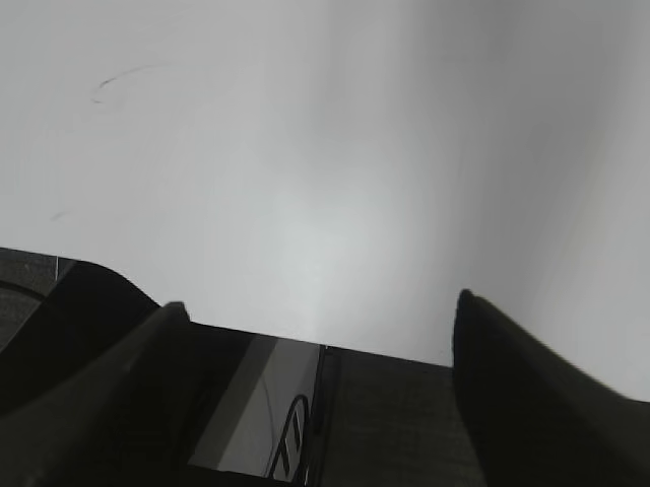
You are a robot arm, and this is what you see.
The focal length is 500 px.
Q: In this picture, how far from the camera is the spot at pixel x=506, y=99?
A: 229 millimeters, roughly.
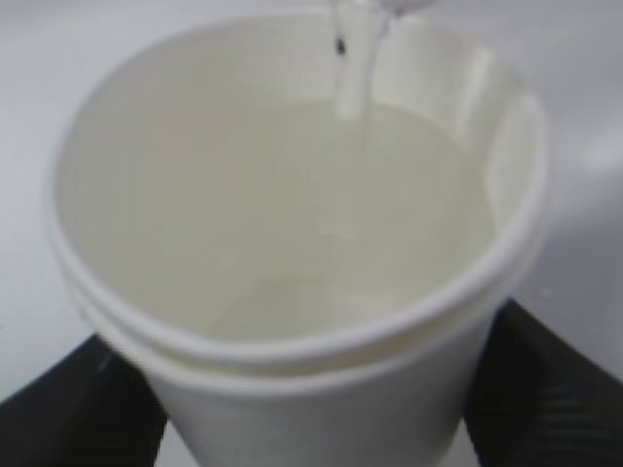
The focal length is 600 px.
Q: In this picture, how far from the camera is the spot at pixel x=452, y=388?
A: 93 millimeters, roughly.
